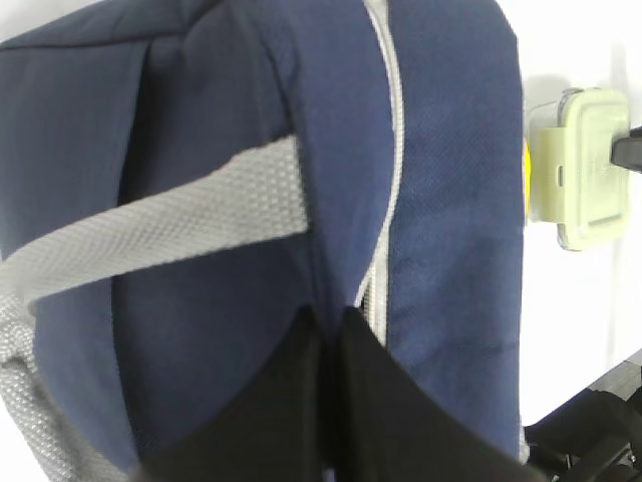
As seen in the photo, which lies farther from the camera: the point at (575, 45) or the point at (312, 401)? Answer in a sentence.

Of the point at (575, 45) and the point at (312, 401), the one with the larger depth is the point at (575, 45).

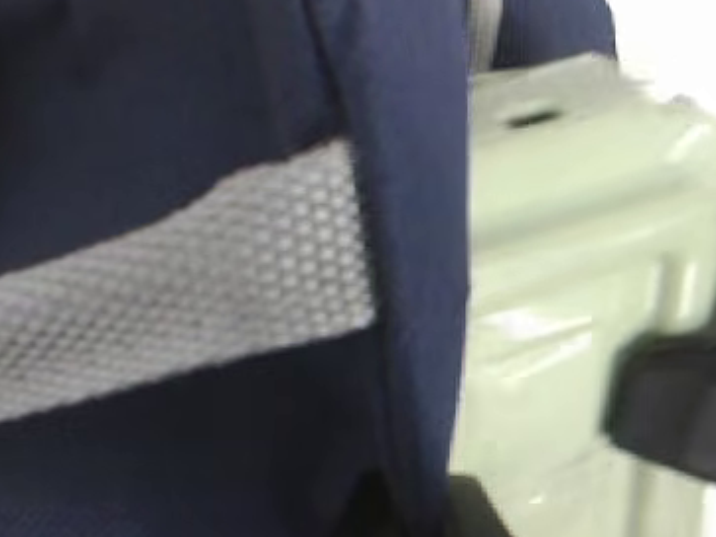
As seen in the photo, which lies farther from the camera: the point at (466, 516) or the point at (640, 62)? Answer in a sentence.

Of the point at (466, 516) and the point at (640, 62), the one with the larger depth is the point at (640, 62).

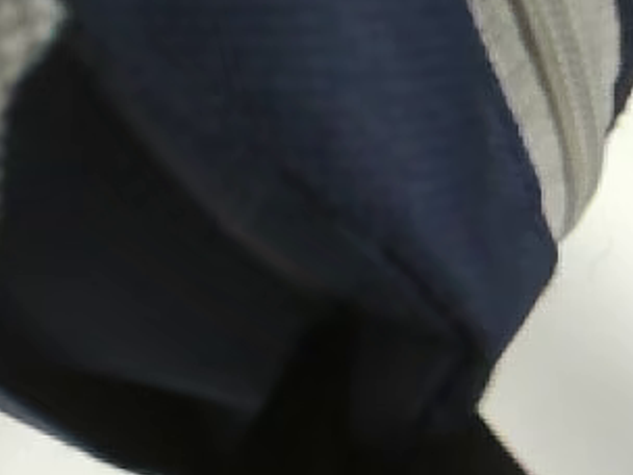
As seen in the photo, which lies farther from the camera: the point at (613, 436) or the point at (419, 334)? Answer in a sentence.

Of the point at (613, 436) and the point at (419, 334), the one with the larger depth is the point at (613, 436).

